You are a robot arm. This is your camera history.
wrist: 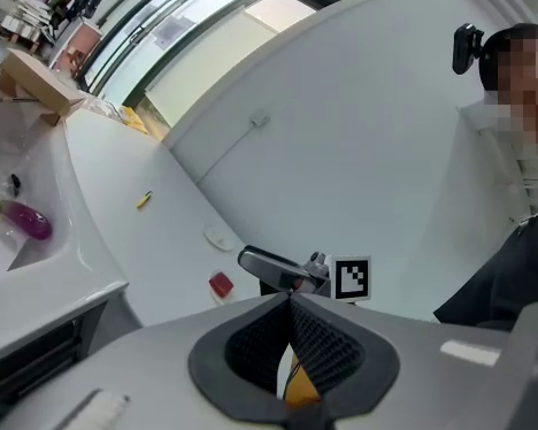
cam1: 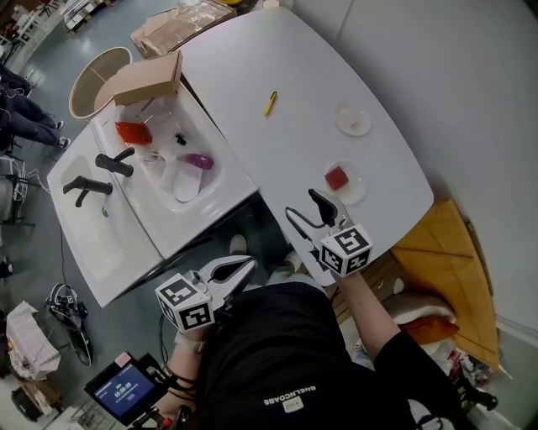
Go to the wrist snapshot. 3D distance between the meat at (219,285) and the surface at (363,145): 37.0 inches.
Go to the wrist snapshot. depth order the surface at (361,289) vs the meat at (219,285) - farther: The meat at (219,285).
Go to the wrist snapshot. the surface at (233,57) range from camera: 45.7 inches.
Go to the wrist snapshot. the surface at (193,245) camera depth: 21.4 inches.
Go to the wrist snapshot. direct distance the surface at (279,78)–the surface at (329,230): 35.7 inches.
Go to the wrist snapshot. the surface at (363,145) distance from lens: 32.3 inches.
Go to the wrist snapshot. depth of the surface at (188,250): 20.0 inches.
